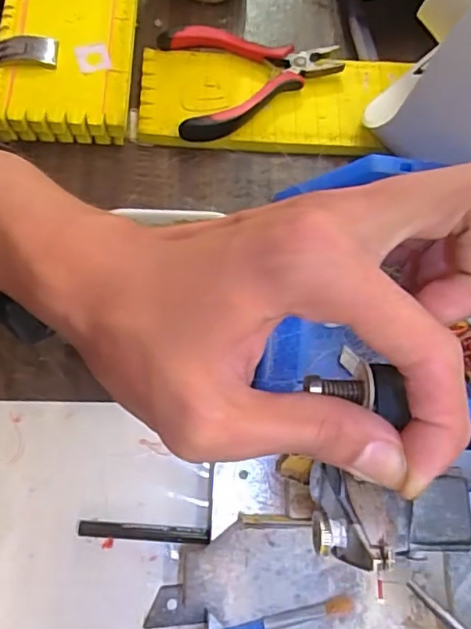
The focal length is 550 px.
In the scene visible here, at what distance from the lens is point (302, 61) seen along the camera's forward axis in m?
0.343

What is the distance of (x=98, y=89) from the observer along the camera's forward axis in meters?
0.327

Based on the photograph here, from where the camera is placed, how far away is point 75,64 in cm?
32.9

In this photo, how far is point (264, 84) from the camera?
1.118 feet

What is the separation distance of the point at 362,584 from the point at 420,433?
145 millimetres

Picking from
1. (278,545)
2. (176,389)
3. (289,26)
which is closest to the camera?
(176,389)

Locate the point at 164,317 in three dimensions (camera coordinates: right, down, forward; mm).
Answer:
(-19, 0, 149)

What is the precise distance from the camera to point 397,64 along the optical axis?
0.356 m

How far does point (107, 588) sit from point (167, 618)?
3.2cm

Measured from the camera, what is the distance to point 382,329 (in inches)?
5.51

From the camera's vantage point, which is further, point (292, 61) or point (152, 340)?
point (292, 61)

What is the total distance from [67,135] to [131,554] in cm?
23.7

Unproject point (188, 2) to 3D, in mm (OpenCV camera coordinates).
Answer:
(-34, -220, 379)

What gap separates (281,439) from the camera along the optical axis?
0.148m

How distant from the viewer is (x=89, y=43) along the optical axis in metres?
0.329

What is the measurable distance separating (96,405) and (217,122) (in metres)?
0.175

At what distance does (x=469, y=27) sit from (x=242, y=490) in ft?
0.749

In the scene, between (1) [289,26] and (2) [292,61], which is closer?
(2) [292,61]

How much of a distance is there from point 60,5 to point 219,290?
0.297 meters

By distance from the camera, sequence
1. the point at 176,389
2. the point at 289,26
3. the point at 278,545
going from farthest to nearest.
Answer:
1. the point at 289,26
2. the point at 278,545
3. the point at 176,389

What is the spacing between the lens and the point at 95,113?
31.9cm

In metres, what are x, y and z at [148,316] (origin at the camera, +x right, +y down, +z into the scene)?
(-0.024, 0.000, 0.153)

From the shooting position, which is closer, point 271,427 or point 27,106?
point 271,427
